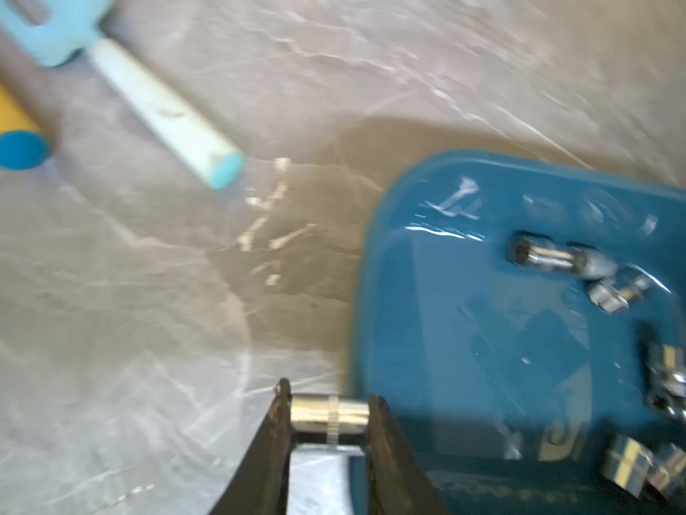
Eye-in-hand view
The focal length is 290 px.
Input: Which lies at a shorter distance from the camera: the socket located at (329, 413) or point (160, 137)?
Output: the socket located at (329, 413)
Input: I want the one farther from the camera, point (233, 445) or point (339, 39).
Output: point (339, 39)
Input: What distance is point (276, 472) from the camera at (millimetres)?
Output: 70 mm
